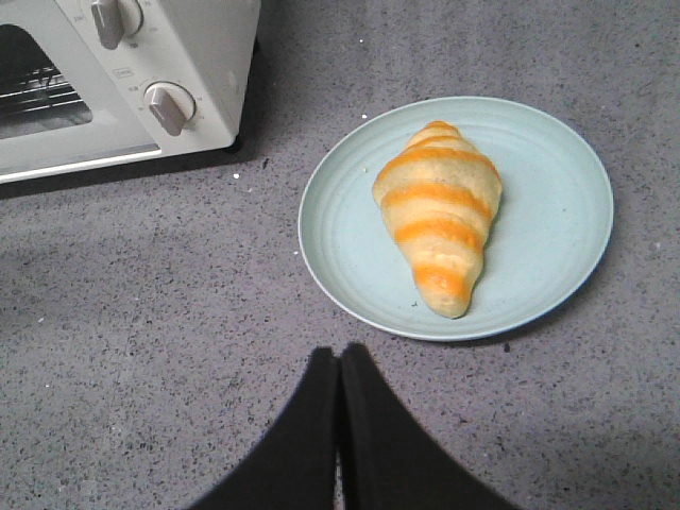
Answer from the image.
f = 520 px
How wide is the bread @ (438,191) from the gripper's point of view? -> 7.7 centimetres
Estimate the distance between the camera and the bread @ (438,191). -> 32.2 centimetres
What distance separates the plate @ (548,239) from the camera? -> 33.4 centimetres
